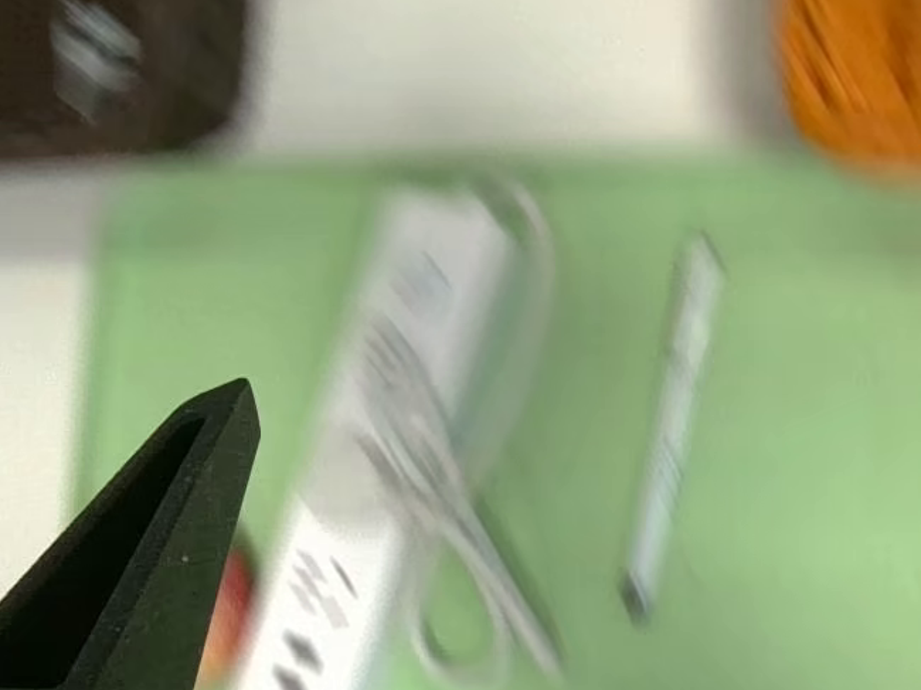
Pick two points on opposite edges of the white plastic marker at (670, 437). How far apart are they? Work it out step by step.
Physical span ≈ 14.6 cm
Edges: (637, 621), (706, 239)
Span in the image = √((706 − 637)² + (621 − 239)²) = 388 px
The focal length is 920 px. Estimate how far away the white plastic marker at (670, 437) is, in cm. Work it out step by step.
Distance = focal length × physical span / span in the image = 920 × 14.6 / 388 = 34.6 cm
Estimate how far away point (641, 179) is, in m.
0.358
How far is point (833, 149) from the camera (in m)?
0.260
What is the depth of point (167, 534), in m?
0.090
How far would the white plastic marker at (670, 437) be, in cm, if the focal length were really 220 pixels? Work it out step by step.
Distance = focal length × physical span / span in the image = 220 × 14.6 / 388 = 8.3 cm
